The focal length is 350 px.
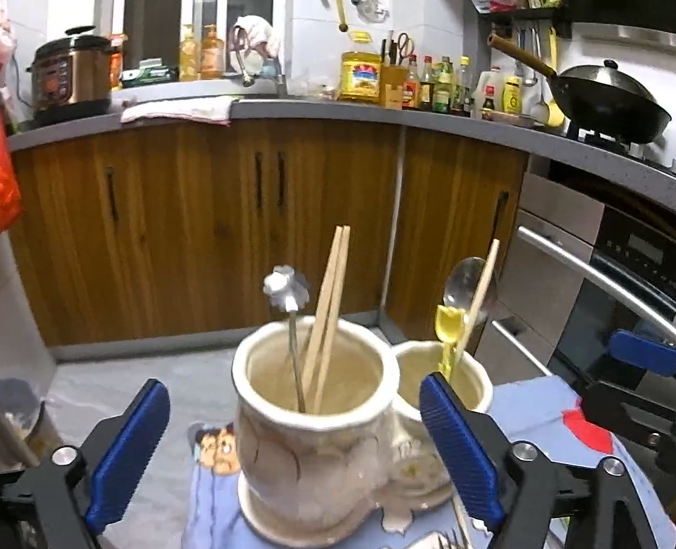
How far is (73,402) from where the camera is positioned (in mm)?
825

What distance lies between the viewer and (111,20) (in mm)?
1005

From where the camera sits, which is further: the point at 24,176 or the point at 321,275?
the point at 321,275

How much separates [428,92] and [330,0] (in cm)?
62.3

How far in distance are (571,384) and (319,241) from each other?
80.0cm

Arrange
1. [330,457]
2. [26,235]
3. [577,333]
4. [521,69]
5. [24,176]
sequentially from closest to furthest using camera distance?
[330,457] → [577,333] → [24,176] → [26,235] → [521,69]

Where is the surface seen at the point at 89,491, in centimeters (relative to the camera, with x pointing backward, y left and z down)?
(-5.2, 5.3, 4.8)

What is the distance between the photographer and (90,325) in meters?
0.92

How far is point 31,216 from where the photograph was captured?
2.298ft

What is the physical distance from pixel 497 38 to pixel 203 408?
1.20 m

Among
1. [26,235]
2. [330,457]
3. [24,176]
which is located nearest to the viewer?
[330,457]

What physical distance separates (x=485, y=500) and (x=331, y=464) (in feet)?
0.35

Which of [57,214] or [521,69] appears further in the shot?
[521,69]

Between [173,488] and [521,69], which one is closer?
[173,488]

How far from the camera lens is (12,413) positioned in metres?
0.50

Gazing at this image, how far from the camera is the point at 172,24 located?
1.13 meters

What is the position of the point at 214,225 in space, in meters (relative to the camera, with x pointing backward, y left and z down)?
(-0.940, 0.341, -0.139)

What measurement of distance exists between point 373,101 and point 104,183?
1.03 meters

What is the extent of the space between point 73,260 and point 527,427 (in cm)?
110.3

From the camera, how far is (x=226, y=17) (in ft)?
4.01

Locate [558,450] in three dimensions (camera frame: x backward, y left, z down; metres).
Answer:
(-0.289, -0.241, 0.180)

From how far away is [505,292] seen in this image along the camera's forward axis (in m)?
0.72

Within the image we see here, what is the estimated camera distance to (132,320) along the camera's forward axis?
971 millimetres
